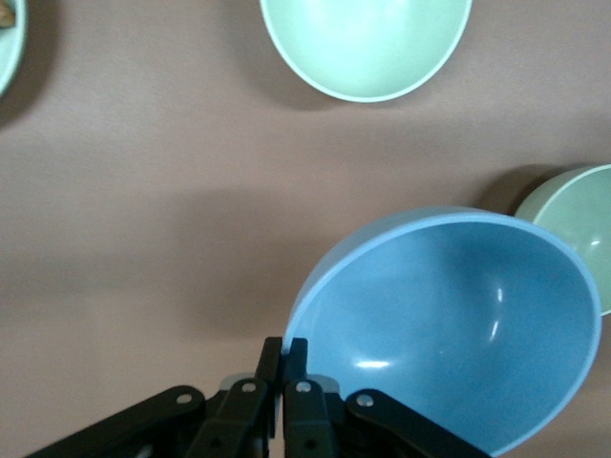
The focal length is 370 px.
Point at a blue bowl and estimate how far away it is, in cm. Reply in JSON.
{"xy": [456, 310], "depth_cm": 19.3}
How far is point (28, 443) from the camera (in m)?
0.351
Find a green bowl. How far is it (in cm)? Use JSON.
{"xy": [359, 50], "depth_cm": 28.1}
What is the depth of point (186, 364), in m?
0.345
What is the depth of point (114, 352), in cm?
33.4
